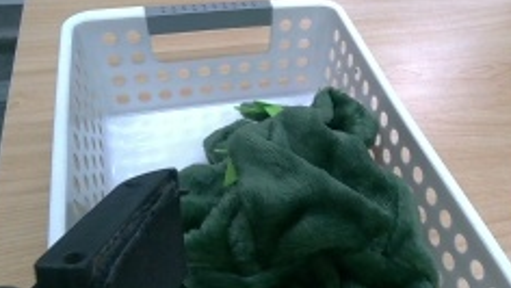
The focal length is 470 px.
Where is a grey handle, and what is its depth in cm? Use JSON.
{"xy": [237, 14], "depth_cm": 29.9}
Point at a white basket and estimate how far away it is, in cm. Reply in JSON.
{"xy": [141, 102], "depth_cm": 32.2}
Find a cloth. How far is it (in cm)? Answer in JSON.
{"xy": [310, 282], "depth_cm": 21.6}
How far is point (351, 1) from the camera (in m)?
0.469
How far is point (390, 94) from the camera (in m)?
0.255
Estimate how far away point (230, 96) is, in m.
0.340
